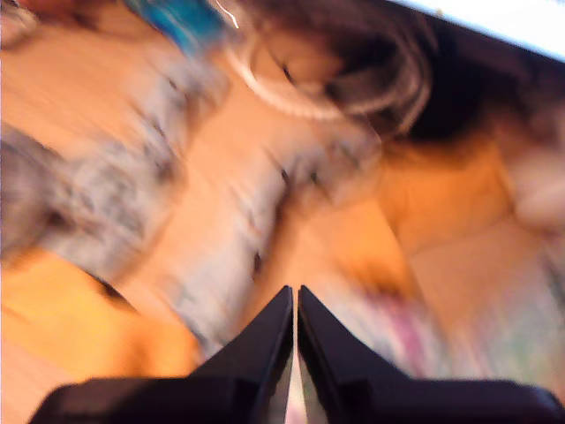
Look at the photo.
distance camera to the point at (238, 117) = 0.444 meters
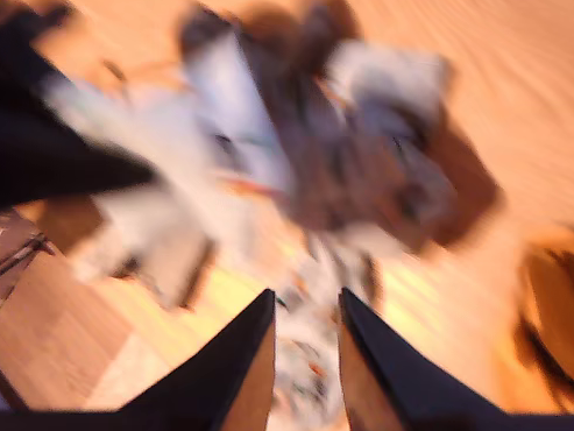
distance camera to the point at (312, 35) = 0.345 meters
